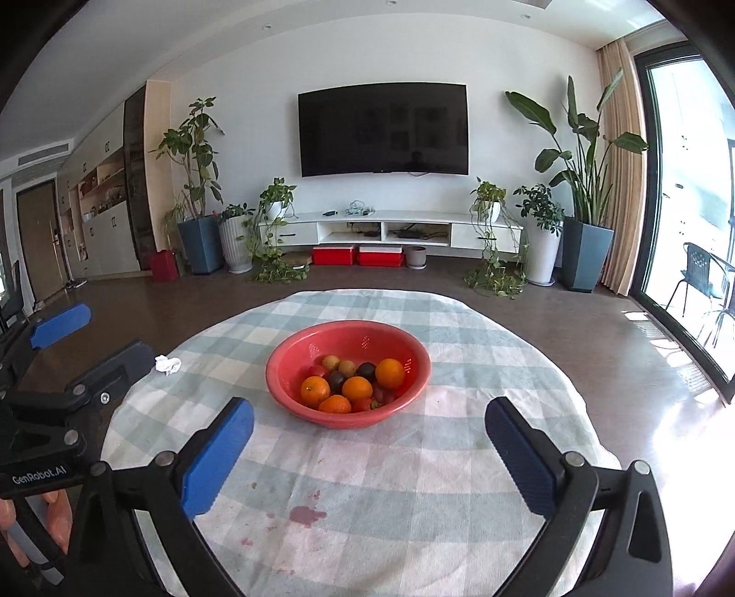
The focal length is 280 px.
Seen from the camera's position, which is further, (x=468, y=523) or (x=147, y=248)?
(x=147, y=248)

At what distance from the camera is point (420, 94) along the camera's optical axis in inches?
63.46

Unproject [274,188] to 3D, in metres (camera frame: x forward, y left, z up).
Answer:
(2.006, 0.762, 1.052)

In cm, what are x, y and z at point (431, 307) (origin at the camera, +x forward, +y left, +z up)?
(56.7, -12.8, 2.3)

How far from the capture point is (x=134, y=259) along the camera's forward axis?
2.50 metres

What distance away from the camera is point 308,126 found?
187.2 centimetres

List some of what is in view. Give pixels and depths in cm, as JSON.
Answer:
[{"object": "red perforated bowl", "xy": [294, 356], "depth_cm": 37.0}, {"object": "crumpled white tissue", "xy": [167, 365], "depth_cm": 37.4}, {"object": "low cabinet", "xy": [391, 233], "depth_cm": 215.5}, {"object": "checked cloth", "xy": [413, 476], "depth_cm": 24.7}]

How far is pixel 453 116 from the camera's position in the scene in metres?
1.66

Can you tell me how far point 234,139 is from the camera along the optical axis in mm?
2018

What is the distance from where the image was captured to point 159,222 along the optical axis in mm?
2290

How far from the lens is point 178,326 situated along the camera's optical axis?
5.058ft

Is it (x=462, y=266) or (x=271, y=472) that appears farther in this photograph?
(x=462, y=266)

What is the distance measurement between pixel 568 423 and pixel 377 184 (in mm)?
2206

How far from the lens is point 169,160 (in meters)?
2.15

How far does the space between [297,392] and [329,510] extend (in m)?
0.16

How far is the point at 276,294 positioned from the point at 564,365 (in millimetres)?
1792

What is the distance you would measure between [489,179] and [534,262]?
739mm

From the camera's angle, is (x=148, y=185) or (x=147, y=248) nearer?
(x=148, y=185)
